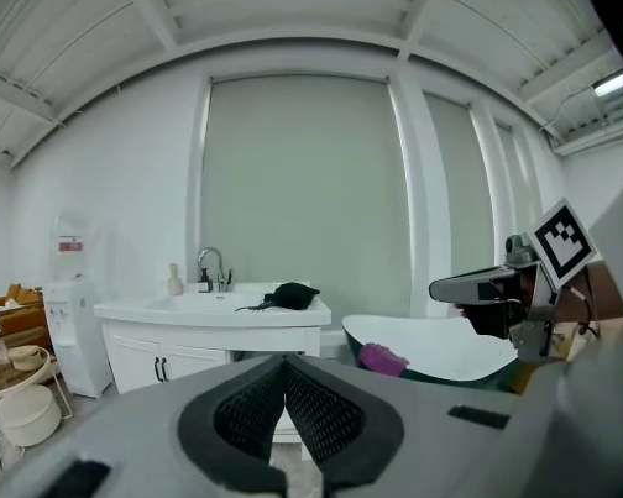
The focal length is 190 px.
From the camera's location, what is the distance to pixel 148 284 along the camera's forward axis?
0.962 meters

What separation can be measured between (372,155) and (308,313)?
4.347 feet

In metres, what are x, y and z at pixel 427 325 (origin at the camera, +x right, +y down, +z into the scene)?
(0.802, 0.502, 1.140)

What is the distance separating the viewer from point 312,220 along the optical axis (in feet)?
4.226

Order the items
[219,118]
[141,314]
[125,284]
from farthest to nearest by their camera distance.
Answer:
[219,118]
[125,284]
[141,314]

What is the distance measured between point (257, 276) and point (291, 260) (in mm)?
252

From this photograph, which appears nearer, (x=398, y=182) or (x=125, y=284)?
(x=125, y=284)

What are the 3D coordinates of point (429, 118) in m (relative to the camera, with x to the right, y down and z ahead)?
(0.998, -1.079, 1.290)

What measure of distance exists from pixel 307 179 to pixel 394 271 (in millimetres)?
922

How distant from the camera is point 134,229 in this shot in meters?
0.970

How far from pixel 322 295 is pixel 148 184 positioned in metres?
1.472

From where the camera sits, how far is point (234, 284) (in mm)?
1037

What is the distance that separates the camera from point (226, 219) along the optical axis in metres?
1.202

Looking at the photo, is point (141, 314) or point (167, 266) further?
point (167, 266)

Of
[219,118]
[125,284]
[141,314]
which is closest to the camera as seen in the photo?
[141,314]

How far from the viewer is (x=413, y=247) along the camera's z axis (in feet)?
4.524

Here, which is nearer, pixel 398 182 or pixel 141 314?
pixel 141 314

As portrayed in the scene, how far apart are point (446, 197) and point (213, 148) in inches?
69.94

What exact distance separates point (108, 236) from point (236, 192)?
1.096 m

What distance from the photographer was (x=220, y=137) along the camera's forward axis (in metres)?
1.236

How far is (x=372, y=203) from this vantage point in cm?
136.3

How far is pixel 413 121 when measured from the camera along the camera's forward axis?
4.166 feet

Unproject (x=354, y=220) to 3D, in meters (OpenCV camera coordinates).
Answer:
(0.304, -0.203, 1.334)
